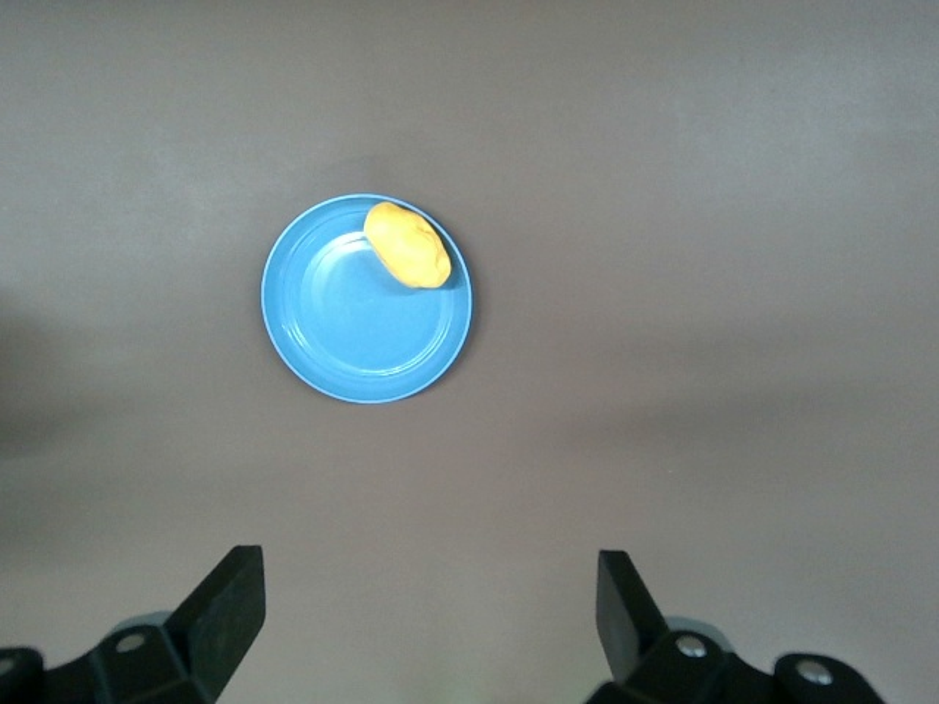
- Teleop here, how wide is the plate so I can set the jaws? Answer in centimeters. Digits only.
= 19.9
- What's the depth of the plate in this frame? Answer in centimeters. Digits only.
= 55.6
